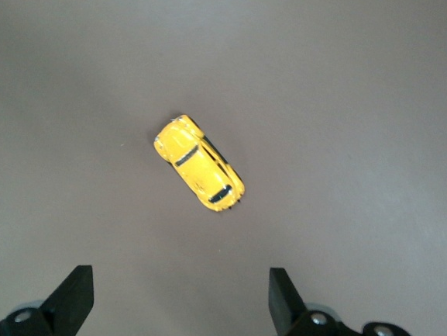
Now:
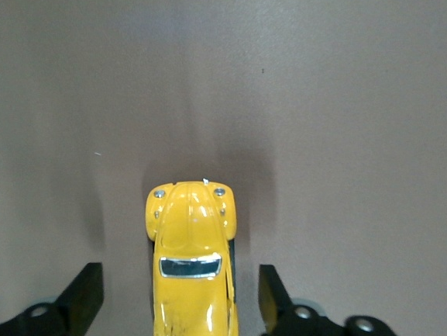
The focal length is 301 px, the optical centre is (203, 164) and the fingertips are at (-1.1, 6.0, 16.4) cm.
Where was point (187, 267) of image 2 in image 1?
[186, 157]
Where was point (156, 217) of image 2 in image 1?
[162, 148]
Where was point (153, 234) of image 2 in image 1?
[165, 157]
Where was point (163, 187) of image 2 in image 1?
[157, 136]
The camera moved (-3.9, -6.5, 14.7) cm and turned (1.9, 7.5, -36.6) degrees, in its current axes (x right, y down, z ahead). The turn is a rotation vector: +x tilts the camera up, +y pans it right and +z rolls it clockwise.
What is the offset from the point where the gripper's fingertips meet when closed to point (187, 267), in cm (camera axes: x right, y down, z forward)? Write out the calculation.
In image 1: (186, 157)
Lens distortion: small
Without the rotation = (186, 157) rotated by (-1.9, -7.5, 36.6) degrees = (153, 145)
Shift in y = 145 - 267 = -122 px
Pixels from centre = 145 - 164 = -19 px
Depth = (focal length * move down - pixels from centre * move ahead) / shift = (301 * (-6.5) - (-19) * 14.7) / (-122) = (-1956.5 - (-279.3)) / (-122) = -1677.2 / (-122) = 13.7 cm
Right of the camera = (x - centre x) * depth / focal length = (187 - 203) * 13.7 / 301 = -0.7 cm
Down from the camera = (y - centre y) * depth / focal length = (267 - 164) * 13.7 / 301 = 4.7 cm
From the fingertips = (right, down, depth) - fingertips = (-0.7, 4.7, 13.7) - (-1.1, 6.0, 16.4) = (0.4, -1.3, -2.7) cm
Between the fingers? maybe
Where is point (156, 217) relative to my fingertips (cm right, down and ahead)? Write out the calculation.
In image 1: (162, 148)
Lens distortion: small
Without the rotation = (162, 148) rotated by (-1.9, -7.5, 36.6) degrees = (139, 123)
Shift in y = 123 - 217 = -94 px
Pixels from centre = 123 - 164 = -41 px
Depth = (focal length * move down - pixels from centre * move ahead) / shift = (301 * (-6.5) - (-41) * 14.7) / (-94) = (-1956.5 - (-602.7)) / (-94) = -1353.8 / (-94) = 14.4 cm
Right of the camera = (x - centre x) * depth / focal length = (156 - 203) * 14.4 / 301 = -2.2 cm
Down from the camera = (y - centre y) * depth / focal length = (217 - 164) * 14.4 / 301 = 2.5 cm
From the fingertips = (right, down, depth) - fingertips = (-2.2, 2.5, 14.4) - (-1.1, 6.0, 16.4) = (-1.1, -3.5, -2.0) cm
Between the fingers? no
